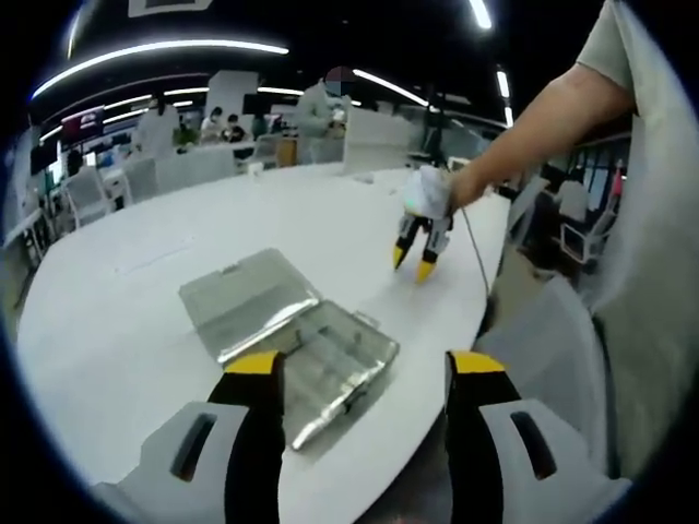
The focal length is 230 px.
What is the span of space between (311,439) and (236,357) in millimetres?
115

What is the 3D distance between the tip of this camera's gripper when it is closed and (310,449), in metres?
0.15

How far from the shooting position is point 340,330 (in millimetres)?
293

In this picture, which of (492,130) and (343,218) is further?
(492,130)

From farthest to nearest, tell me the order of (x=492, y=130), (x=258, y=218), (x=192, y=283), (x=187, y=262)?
(x=492, y=130) > (x=258, y=218) > (x=187, y=262) > (x=192, y=283)

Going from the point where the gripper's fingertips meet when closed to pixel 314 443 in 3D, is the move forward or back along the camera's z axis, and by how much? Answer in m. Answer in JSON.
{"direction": "forward", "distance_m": 0.046}

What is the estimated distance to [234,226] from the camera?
0.55 meters

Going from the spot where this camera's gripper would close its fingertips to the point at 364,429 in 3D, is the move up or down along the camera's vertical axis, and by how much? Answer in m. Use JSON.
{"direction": "down", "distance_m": 0.132}

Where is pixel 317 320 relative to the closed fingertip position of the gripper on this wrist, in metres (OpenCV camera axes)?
(-0.051, 0.034, 0.163)

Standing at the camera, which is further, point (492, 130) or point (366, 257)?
point (492, 130)

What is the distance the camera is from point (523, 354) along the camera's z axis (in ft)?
0.70

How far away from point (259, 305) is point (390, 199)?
2.391 ft

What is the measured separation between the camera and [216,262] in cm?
40.2

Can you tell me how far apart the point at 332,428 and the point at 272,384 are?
0.17 metres

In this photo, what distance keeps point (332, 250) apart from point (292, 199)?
1.209 feet

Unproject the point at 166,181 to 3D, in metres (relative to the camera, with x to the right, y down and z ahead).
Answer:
(-0.902, -0.342, 0.770)

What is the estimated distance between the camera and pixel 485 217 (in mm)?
892

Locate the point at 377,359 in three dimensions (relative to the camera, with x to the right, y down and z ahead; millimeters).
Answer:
(23, 131, 268)

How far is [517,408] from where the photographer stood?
5.0 cm

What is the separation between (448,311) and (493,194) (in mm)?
1461

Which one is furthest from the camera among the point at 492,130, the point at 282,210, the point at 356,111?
the point at 492,130

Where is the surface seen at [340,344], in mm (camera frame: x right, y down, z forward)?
(-24, 118, 289)

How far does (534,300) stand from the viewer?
0.24m

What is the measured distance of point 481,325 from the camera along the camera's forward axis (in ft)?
1.15

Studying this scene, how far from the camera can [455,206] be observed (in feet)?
1.15

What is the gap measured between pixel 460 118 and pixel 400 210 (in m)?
4.75

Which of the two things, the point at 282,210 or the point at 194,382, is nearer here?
the point at 194,382
